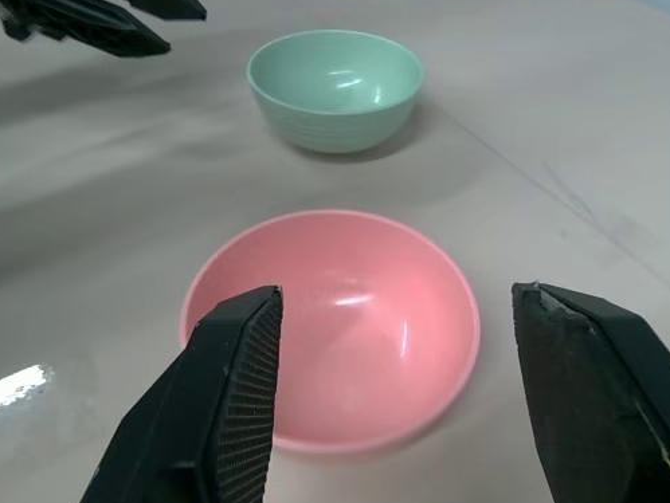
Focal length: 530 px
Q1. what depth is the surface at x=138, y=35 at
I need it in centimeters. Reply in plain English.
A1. The camera is 31 centimetres from the surface at x=138, y=35.

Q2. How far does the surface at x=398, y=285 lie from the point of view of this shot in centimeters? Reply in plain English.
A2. Depth: 29 centimetres.

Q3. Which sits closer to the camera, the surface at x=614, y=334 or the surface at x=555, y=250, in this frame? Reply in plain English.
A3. The surface at x=614, y=334, I think.

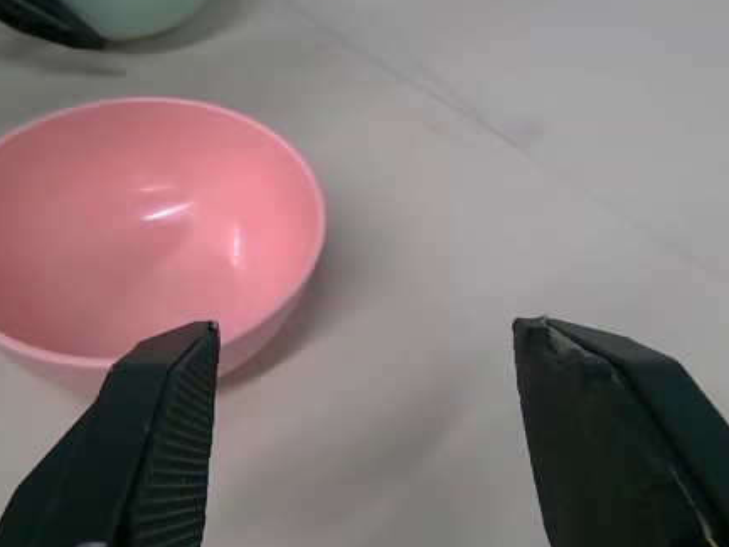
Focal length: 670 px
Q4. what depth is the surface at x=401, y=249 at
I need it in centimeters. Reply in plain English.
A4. The camera is 30 centimetres from the surface at x=401, y=249.

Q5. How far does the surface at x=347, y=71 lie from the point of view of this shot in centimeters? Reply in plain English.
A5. Depth: 38 centimetres.

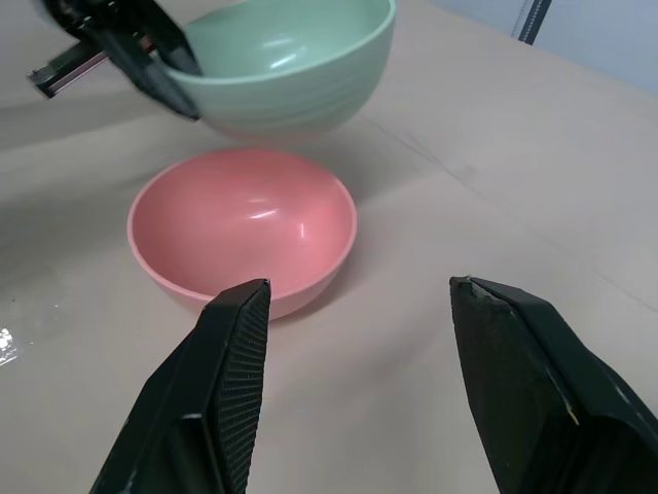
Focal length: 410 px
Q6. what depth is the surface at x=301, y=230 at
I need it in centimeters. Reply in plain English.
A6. The camera is 29 centimetres from the surface at x=301, y=230.

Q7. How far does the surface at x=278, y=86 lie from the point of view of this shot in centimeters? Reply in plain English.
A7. Depth: 19 centimetres.

